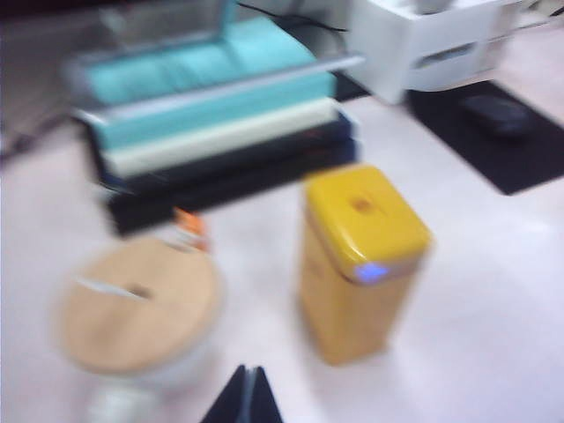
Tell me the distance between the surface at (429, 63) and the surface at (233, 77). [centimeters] About 29.8 centimeters apart.
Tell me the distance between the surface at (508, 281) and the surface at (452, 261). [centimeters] About 5.1 centimeters apart.
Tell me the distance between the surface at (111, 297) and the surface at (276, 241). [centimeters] About 17.5 centimeters apart.
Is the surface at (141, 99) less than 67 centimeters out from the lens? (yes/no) yes
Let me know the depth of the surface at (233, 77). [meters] Its depth is about 0.437 meters.
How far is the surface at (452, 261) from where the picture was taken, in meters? The depth is 0.388 meters.
